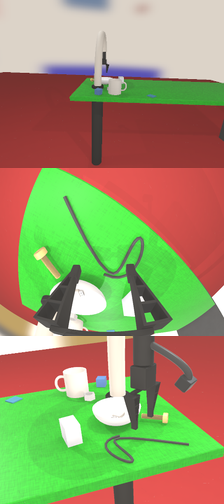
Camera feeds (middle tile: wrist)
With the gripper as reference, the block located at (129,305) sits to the right.
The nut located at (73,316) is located 336 millimetres from the end effector's fingertips.
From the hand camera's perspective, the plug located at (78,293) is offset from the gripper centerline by 133 millimetres down.
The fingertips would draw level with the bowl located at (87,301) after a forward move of 56 millimetres.
